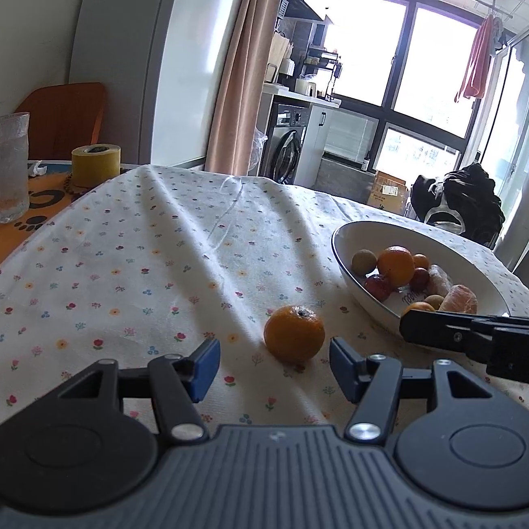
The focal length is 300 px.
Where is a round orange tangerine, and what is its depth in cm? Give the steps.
Location: (294, 334)
Endpoints: (273, 356), (314, 312)
Span in the image = √((314 - 273)² + (356 - 312)²) = 60 px
Actual span ≈ 3.9 cm
Depth = focal length · actual span / span in the image = 300 · 3.9 / 60 = 19.5 cm
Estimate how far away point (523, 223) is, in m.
0.98
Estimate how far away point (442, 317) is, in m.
0.13
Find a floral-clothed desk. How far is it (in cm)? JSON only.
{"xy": [137, 252], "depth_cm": 25.9}
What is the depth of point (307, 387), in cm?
18.2
